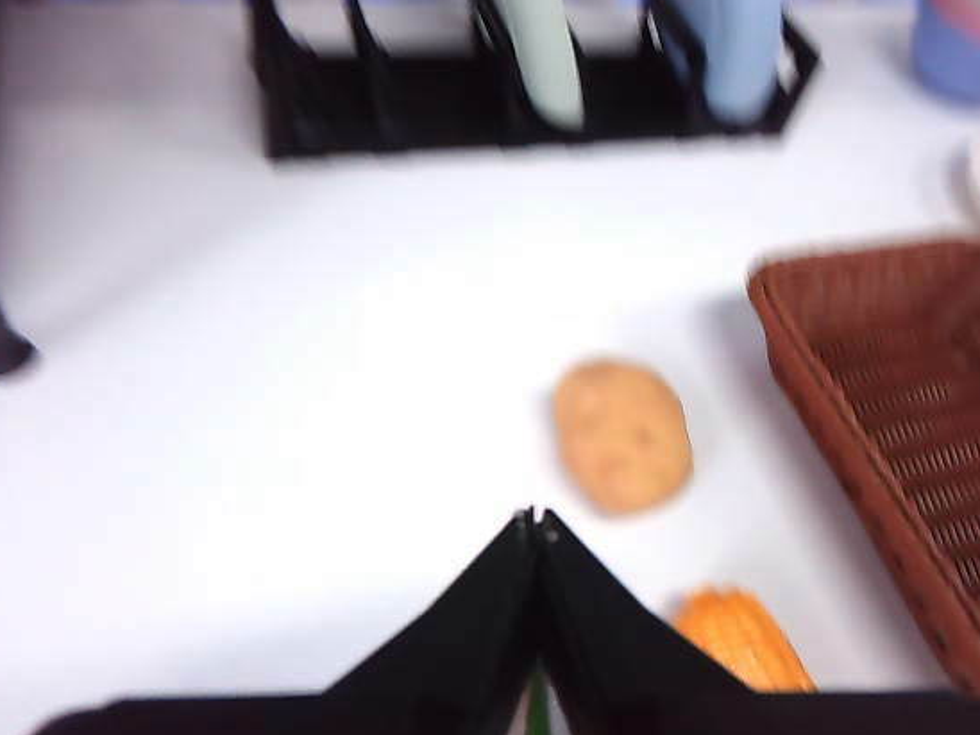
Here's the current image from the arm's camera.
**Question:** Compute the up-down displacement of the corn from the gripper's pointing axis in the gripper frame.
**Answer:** 148 millimetres down.

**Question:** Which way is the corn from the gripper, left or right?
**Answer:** Right.

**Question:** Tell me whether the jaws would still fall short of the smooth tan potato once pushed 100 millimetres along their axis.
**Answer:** Yes.

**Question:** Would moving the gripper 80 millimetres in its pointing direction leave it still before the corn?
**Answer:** Yes.

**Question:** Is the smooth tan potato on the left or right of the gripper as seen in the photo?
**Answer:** Right.

